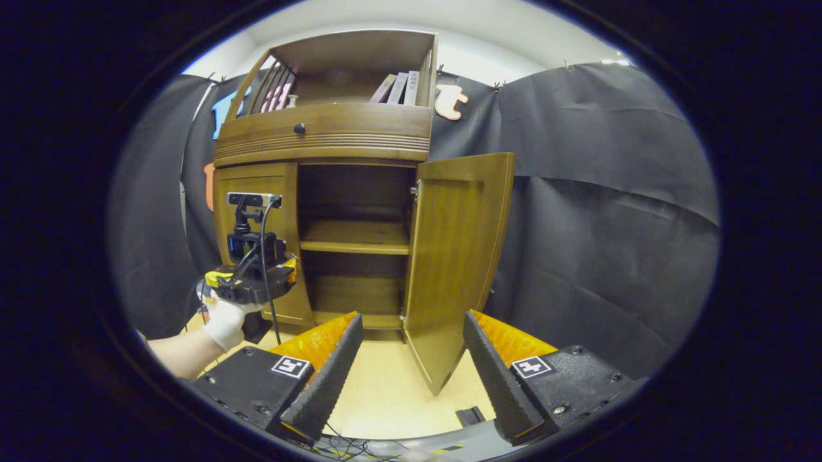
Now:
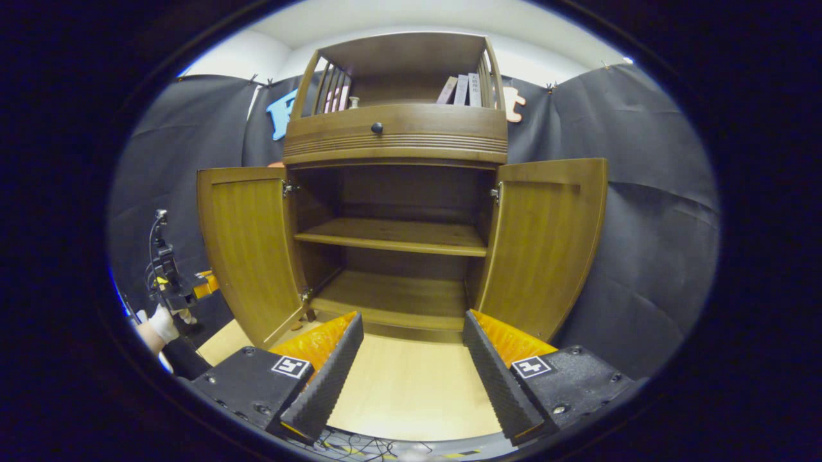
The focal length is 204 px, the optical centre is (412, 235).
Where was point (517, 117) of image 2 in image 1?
[457, 115]
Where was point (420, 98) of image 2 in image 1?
[357, 96]
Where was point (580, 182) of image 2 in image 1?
[484, 179]
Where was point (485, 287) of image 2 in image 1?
[410, 284]
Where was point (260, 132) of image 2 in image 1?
[202, 133]
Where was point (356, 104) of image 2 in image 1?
[294, 103]
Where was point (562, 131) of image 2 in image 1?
[502, 129]
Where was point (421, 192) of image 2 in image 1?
[350, 190]
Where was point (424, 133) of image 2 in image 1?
[345, 132]
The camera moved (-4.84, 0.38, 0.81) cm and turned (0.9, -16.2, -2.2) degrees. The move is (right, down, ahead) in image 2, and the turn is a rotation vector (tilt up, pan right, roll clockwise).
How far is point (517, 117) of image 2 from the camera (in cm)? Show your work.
In image 1: (457, 115)
Lens distortion: too large to triangulate
Depth ≈ 80.2 cm
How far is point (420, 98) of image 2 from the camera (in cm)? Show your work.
In image 1: (357, 96)
Lens distortion: too large to triangulate
Depth ≈ 66.3 cm
